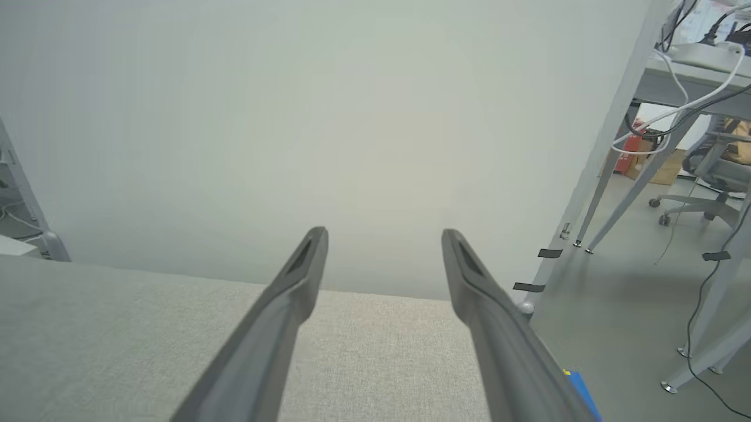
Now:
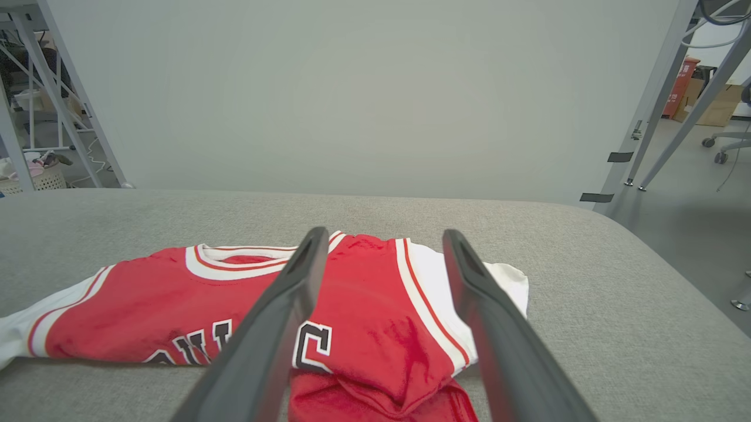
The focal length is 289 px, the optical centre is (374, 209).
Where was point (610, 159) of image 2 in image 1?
[540, 254]
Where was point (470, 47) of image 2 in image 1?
[404, 143]
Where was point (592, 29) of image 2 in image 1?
[521, 139]
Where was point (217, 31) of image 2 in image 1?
[149, 98]
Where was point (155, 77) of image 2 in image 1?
[82, 132]
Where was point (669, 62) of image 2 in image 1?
[595, 174]
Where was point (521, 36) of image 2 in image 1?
[454, 138]
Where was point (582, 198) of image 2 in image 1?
[515, 286]
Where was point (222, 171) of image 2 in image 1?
[150, 230]
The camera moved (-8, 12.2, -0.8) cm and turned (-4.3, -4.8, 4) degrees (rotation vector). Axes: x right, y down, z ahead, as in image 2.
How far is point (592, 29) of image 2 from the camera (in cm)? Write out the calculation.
Same point in image 1: (521, 139)
Lens distortion: too large to triangulate
Depth ≈ 44.4 cm
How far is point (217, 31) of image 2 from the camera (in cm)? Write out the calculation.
Same point in image 1: (149, 98)
Lens distortion: small
With the camera's turn undone = (149, 98) rotated by (4.3, 4.8, -4) degrees = (172, 95)
Shift in y = 95 - 31 = 64 px
Pixels from centre = 95 - 209 = -114 px
Depth = (focal length · move down - pixels from centre · move ahead) / shift = (289 · 12.2 - (-114) · (-0.8)) / 64 = (3525.8 - 91.2) / 64 = 3434.6 / 64 = 53.7 cm
